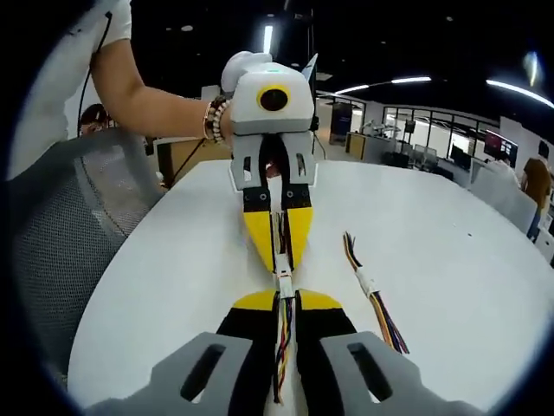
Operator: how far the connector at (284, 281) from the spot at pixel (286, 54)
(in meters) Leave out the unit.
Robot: 4.88
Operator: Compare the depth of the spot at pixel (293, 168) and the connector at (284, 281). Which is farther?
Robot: spot at pixel (293, 168)
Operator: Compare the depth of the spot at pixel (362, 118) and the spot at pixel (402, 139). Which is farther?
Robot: spot at pixel (362, 118)
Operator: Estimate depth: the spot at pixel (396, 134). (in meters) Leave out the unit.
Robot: 4.37
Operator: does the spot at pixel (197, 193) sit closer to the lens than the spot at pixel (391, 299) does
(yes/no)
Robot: no
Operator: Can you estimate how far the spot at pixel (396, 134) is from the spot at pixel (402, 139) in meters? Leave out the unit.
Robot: 0.24
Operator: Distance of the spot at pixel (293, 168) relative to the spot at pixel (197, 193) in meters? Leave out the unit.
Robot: 0.24
